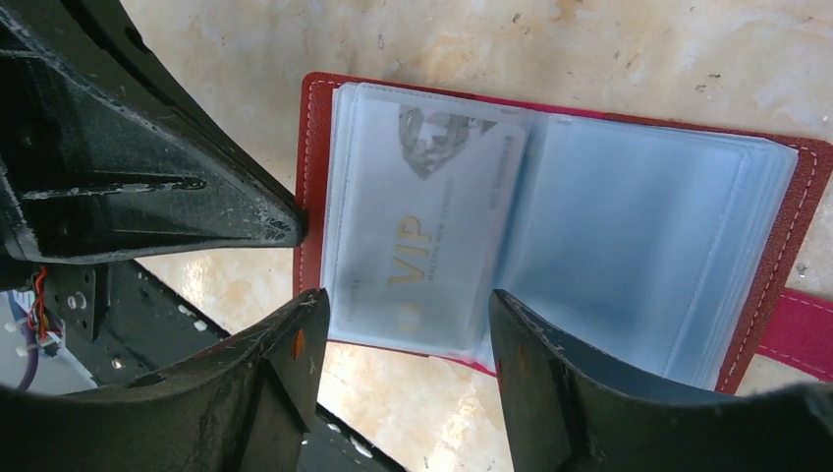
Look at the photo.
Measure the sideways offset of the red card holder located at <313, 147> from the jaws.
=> 3.1 centimetres to the left
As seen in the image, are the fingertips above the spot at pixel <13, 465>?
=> yes
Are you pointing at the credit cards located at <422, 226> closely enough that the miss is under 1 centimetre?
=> no
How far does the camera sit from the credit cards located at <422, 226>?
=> roughly 14.5 centimetres
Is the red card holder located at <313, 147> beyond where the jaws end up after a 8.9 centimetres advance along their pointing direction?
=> no
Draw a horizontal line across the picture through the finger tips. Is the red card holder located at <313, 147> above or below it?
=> above
